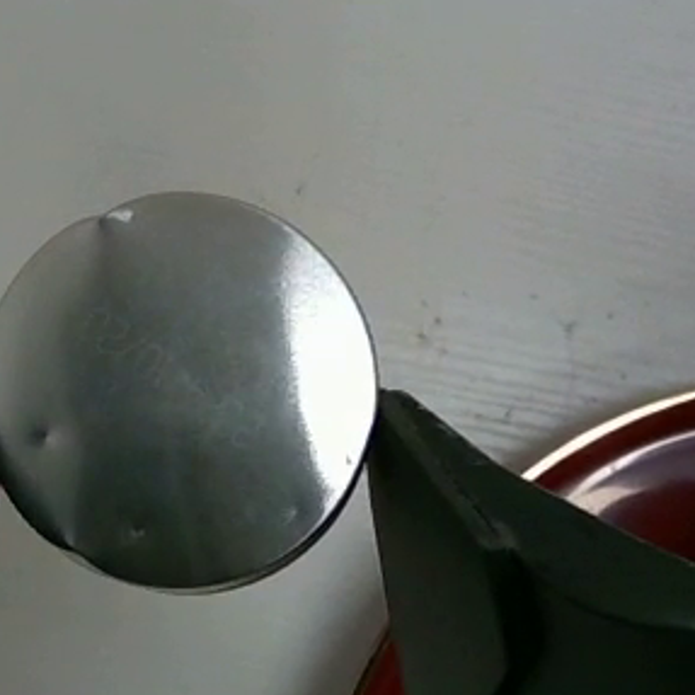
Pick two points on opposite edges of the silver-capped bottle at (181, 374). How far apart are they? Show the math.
Real span ≈ 5.6 cm
Opposite edges: (130, 581), (226, 198)
Apparent span = √((226 - 130)² + (581 - 198)²) = 395 px
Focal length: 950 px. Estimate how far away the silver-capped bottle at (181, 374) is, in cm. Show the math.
Depth = focal length · real span / apparent span = 950 · 5.6 / 395 = 13.5 cm
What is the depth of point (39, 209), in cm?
29.6
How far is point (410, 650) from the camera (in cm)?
12.2
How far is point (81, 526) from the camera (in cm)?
13.0
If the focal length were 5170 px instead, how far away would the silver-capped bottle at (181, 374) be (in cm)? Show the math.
Depth = focal length · real span / apparent span = 5170 · 5.6 / 395 = 73.3 cm
